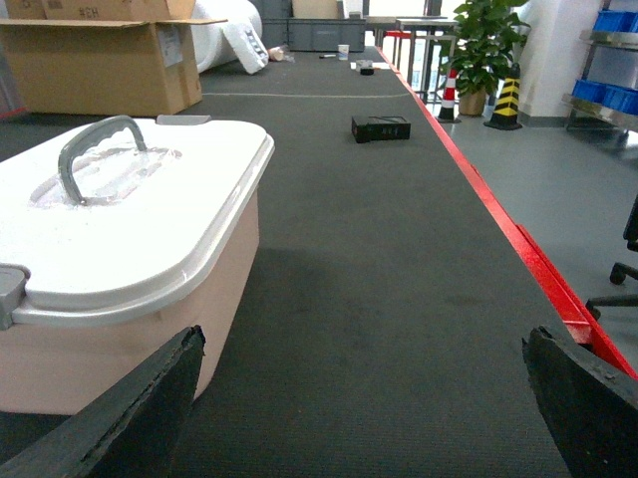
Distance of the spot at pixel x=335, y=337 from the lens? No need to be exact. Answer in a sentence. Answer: The camera is separated from the spot at pixel x=335, y=337 by 41 cm.
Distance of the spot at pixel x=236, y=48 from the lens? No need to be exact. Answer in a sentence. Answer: The camera is separated from the spot at pixel x=236, y=48 by 186 cm.
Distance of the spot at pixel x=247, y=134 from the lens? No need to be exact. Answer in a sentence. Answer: The camera is separated from the spot at pixel x=247, y=134 by 44 cm.
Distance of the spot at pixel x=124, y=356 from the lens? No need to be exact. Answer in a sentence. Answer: The camera is separated from the spot at pixel x=124, y=356 by 26 cm.
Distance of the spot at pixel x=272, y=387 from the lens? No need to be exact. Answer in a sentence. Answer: The camera is separated from the spot at pixel x=272, y=387 by 35 cm.
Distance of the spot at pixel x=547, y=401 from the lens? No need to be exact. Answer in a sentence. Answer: The camera is separated from the spot at pixel x=547, y=401 by 9 cm.
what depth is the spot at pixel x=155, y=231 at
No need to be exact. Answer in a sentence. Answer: In this image, the depth of the spot at pixel x=155, y=231 is roughly 27 cm.
